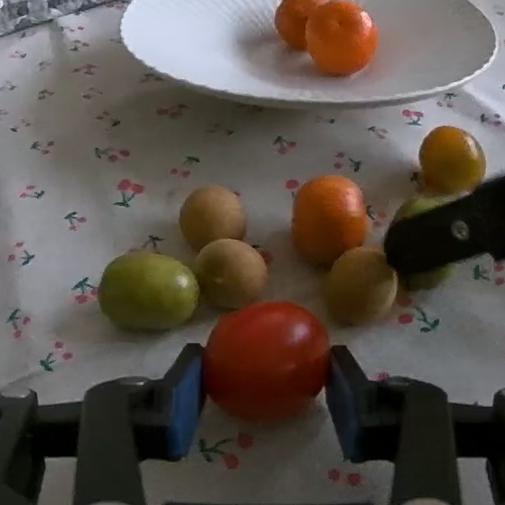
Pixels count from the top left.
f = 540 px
Turning the picture a quarter turn counterclockwise, is the red tomato seen at (268, 352) then above or below the green fruit seen at (147, 291)?
above
For a person standing opposite the camera and facing it, which side of the green fruit seen at (147, 291) is the red tomato seen at (268, 352) on from their point of view, right or left?
left
